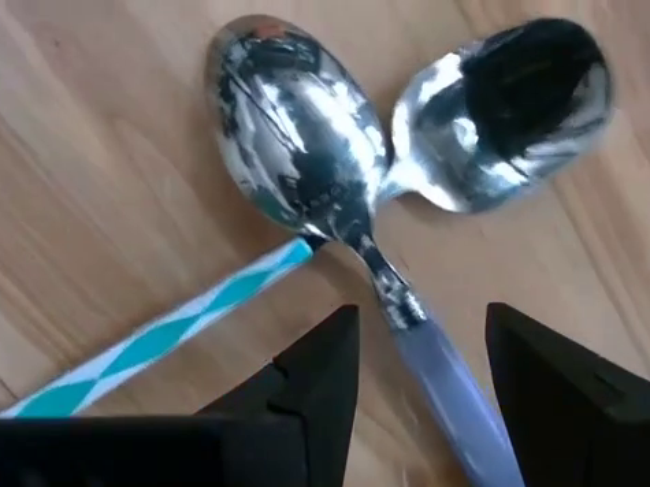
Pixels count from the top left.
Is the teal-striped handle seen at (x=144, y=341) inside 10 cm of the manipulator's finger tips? Yep
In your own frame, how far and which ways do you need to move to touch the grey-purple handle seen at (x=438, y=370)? Move the gripper 0.4 cm to the right, 1.6 cm down and 0.3 cm forward.
